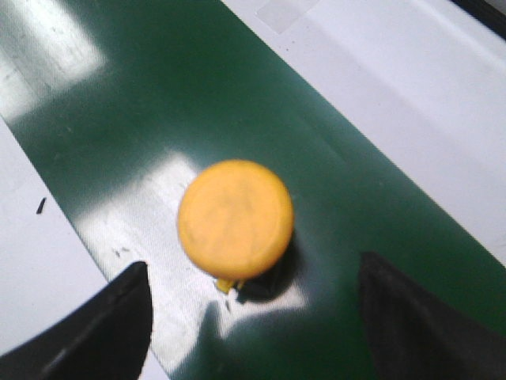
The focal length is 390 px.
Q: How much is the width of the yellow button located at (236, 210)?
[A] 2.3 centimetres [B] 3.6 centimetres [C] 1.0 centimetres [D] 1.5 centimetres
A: [B] 3.6 centimetres
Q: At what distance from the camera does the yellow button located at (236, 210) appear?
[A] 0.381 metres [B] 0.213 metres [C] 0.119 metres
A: [C] 0.119 metres
